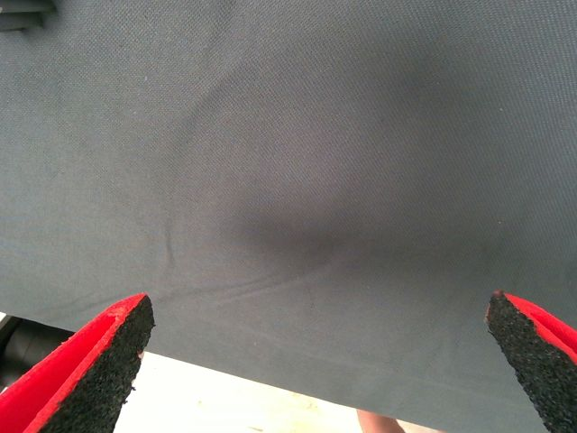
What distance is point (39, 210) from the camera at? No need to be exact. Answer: roughly 17 cm
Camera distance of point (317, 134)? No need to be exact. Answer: roughly 14 cm
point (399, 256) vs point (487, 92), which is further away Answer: point (399, 256)
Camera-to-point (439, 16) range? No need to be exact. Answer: roughly 12 cm
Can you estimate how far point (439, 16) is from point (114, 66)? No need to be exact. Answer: roughly 12 cm
